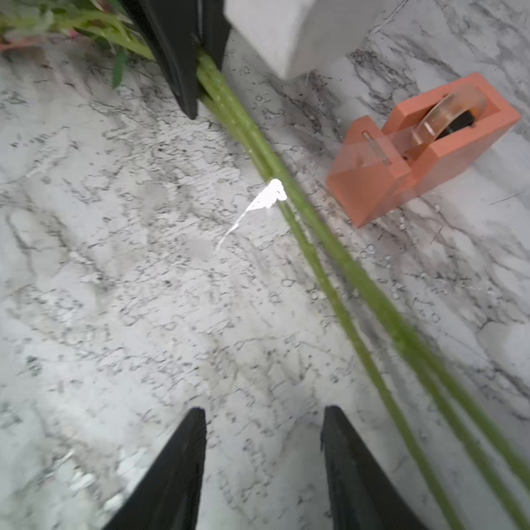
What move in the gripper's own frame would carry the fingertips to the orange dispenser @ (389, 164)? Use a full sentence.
To touch the orange dispenser, the robot must shift its gripper 2.8 in to the right, 2.2 in up and 4.7 in forward.
